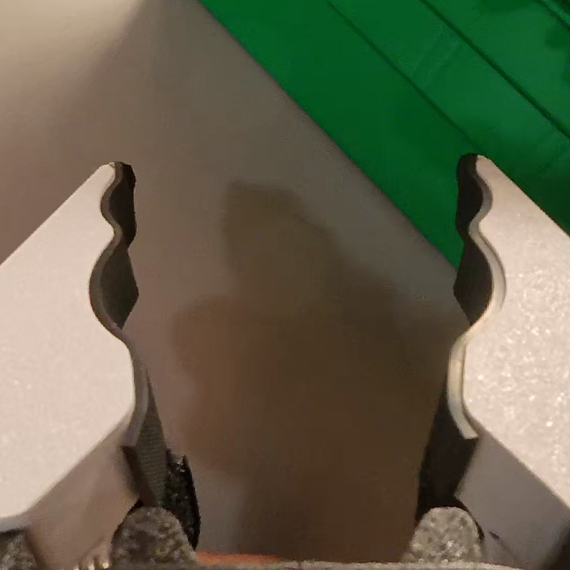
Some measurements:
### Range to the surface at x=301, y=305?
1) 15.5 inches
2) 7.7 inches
2

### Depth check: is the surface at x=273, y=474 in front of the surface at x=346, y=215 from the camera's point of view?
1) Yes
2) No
1

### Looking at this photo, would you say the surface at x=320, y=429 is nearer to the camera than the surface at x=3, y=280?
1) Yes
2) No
2

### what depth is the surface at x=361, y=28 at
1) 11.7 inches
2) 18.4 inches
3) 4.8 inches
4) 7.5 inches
4

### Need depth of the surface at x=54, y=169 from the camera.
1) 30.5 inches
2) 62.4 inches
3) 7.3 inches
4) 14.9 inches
3

